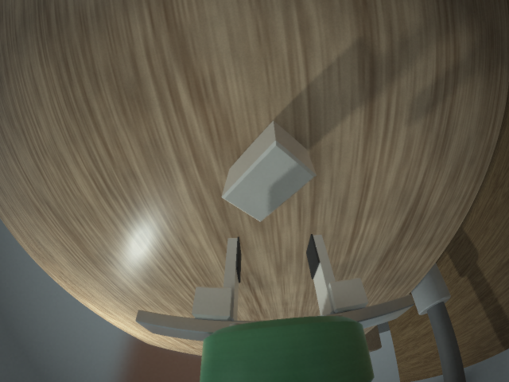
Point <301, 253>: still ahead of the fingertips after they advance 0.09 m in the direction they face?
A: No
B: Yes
A
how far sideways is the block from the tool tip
left 0.004 m
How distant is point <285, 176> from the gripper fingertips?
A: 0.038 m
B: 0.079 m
A
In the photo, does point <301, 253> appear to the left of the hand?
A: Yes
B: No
B
